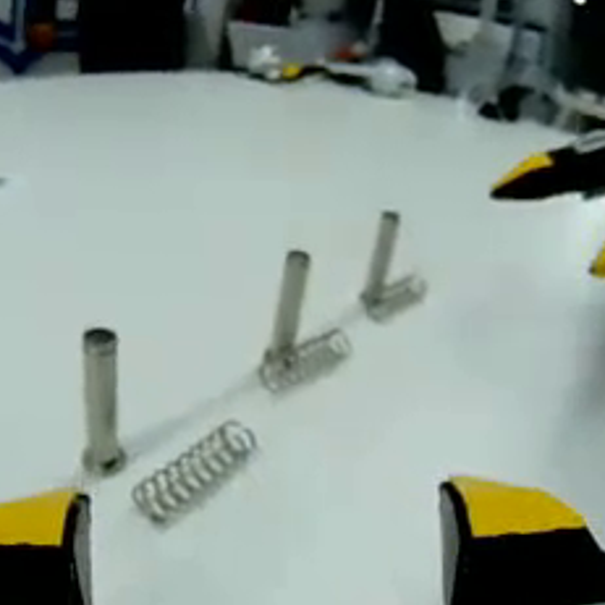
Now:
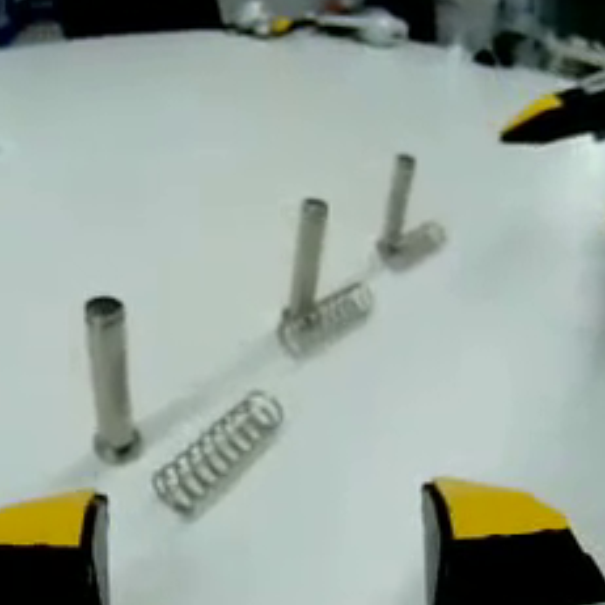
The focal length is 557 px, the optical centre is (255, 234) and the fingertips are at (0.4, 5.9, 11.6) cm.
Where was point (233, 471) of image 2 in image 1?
[207, 490]
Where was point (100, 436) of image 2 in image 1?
[89, 450]
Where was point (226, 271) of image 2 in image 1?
[216, 310]
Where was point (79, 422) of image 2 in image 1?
[74, 443]
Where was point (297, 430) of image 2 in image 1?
[273, 458]
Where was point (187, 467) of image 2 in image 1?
[164, 483]
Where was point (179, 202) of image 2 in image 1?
[177, 243]
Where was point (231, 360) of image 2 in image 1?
[214, 392]
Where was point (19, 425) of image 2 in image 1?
[16, 439]
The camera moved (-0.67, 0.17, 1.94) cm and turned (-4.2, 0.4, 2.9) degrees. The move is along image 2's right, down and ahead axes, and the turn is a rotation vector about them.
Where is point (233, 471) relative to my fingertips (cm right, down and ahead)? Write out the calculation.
In image 1: (207, 490)
Lens distortion: too large to triangulate
Depth ≈ 17.0 cm
Right of the camera ≈ -0.7 cm
Down from the camera ≈ 7.7 cm
From the fingertips = (right, down, depth) − fingertips = (-0.7, 7.7, 17.0) − (0.4, 5.9, 11.6) = (-1.1, 1.8, 5.4) cm
Between the fingers? no
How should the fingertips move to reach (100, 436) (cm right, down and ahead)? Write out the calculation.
In image 1: (89, 450)
Lens distortion: too large to triangulate
Depth ≈ 16.8 cm
Right of the camera ≈ -5.0 cm
Down from the camera ≈ 6.6 cm
From the fingertips = (right, down, depth) − fingertips = (-5.0, 6.6, 16.8) − (0.4, 5.9, 11.6) = (-5.4, 0.7, 5.2) cm
Between the fingers? no
